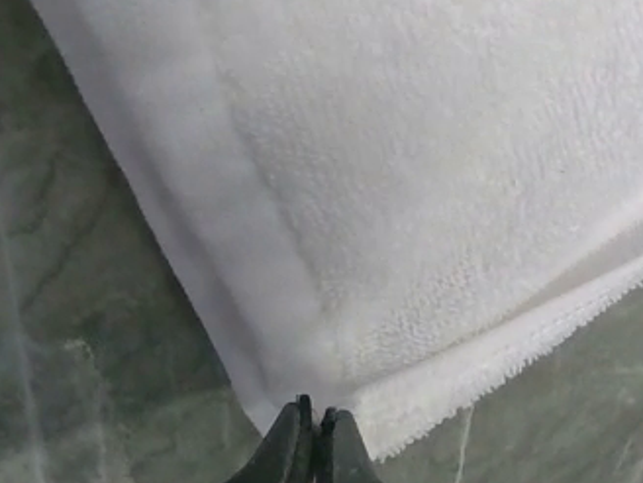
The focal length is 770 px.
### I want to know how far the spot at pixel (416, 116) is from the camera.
14.4 cm

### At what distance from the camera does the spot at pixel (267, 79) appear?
13.0 cm

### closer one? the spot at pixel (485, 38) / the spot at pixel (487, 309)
The spot at pixel (485, 38)

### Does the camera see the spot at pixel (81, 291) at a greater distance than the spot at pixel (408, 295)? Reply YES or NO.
NO

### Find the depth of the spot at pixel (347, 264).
15.2 cm

